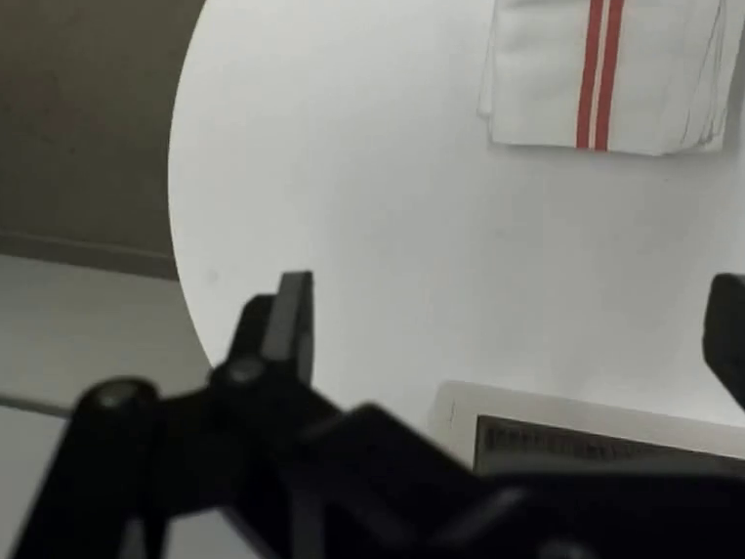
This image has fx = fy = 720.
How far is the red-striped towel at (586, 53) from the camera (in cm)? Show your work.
True size ≈ 18.9 cm
Endpoints: (489, 44), (733, 67)
Size in the image = √((733 - 489)² + (67 - 44)²) = 245 px
Depth = focal length × true size / size in the image = 720 × 18.9 / 245 = 55.5 cm
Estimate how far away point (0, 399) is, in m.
1.22
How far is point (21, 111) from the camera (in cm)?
163.0
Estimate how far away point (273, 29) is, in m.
0.66
